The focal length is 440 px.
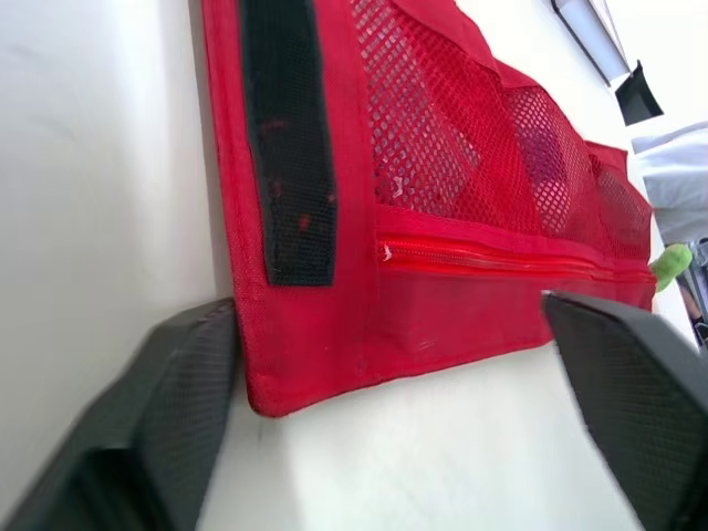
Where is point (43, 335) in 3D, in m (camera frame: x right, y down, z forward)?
(-0.053, 0.011, 0.072)

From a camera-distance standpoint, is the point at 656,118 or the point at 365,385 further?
the point at 656,118

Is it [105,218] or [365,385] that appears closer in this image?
[105,218]

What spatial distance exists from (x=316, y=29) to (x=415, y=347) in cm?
9.1

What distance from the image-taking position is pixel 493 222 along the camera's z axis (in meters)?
0.168

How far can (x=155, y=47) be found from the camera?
0.097 m

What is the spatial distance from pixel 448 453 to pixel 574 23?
55.5cm

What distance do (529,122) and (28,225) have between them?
0.217 meters

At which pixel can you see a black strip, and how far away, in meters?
(290,145), 0.101 meters

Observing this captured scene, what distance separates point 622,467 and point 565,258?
0.489 feet

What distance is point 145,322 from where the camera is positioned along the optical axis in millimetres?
83

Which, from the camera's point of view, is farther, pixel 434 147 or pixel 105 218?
pixel 434 147

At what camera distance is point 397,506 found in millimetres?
118

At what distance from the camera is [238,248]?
0.091 meters

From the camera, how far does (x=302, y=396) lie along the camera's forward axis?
9.6 cm

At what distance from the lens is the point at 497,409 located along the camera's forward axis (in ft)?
0.524

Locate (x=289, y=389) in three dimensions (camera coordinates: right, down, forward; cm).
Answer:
(-1.5, 2.6, 9.3)

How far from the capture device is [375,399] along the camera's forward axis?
0.118 m
